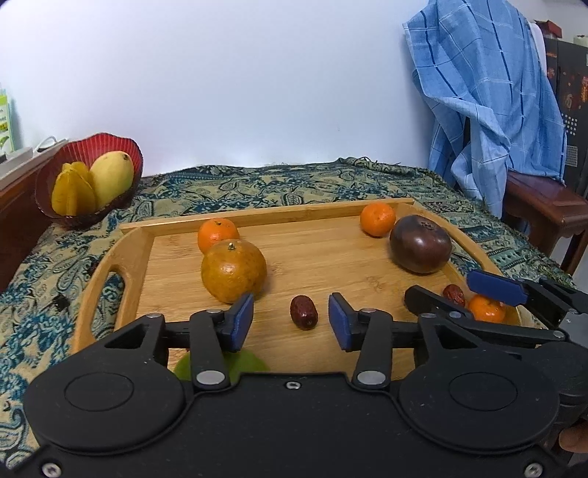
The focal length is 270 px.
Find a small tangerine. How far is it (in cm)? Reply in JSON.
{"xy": [377, 219], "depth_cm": 28.8}
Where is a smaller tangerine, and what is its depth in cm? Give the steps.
Pixel: (218, 232)
Opposite edges: (197, 241), (234, 224)
Apparent size = sqrt((234 - 197)^2 + (241 - 224)^2) = 41 px
True size ≈ 3.9 cm
Distance = focal length * true size / apparent size = 270 * 3.9 / 41 = 25.7 cm
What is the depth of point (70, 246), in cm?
29.1
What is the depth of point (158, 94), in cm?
50.6
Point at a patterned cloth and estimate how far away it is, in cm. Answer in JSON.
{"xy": [257, 184], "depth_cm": 45.7}
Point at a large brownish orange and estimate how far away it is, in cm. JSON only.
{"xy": [232, 270], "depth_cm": 19.3}
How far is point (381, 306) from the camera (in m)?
0.216
